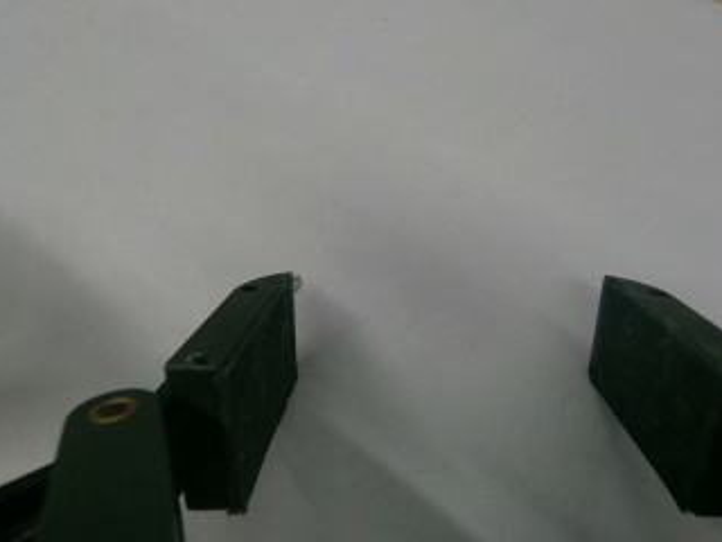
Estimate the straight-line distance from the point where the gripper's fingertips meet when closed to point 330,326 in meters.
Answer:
0.025

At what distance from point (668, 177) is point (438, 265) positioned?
70 mm

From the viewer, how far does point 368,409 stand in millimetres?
101

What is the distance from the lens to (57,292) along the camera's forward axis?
122 mm

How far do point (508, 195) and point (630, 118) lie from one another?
5.0 centimetres

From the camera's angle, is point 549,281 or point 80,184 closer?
point 549,281

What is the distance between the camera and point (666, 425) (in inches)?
2.62

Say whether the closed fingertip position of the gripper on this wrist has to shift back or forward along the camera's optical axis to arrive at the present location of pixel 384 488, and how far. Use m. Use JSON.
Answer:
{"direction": "back", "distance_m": 0.018}

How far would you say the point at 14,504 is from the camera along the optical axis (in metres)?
0.059

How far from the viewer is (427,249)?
121 millimetres

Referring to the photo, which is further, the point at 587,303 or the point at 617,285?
the point at 587,303

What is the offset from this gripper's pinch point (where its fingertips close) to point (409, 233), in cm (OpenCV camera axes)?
(-0.5, -1.6, 1.2)

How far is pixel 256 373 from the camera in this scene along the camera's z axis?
0.072 m

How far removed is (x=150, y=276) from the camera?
4.80 inches

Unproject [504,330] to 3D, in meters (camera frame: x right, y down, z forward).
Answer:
(0.032, 0.013, 0.108)

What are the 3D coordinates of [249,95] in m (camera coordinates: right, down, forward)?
(-0.034, -0.054, 0.154)

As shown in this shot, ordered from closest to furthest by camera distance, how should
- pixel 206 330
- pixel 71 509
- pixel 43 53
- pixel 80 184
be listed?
pixel 71 509 < pixel 206 330 < pixel 80 184 < pixel 43 53

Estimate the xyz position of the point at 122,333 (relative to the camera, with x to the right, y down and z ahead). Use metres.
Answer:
(-0.053, 0.014, 0.115)

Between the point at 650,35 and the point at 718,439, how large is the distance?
153 mm

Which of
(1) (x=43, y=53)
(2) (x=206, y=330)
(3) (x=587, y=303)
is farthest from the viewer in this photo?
(1) (x=43, y=53)

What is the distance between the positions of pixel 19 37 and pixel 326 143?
0.121 metres

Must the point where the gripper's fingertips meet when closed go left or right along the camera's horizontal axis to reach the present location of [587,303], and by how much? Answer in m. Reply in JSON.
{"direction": "right", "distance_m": 0.035}

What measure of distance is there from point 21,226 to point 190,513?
3.73 inches

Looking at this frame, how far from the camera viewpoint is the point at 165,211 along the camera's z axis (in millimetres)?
132

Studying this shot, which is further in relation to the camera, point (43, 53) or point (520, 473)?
point (43, 53)

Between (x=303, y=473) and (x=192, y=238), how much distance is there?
0.213 ft

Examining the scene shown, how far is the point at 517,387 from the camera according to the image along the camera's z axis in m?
0.101
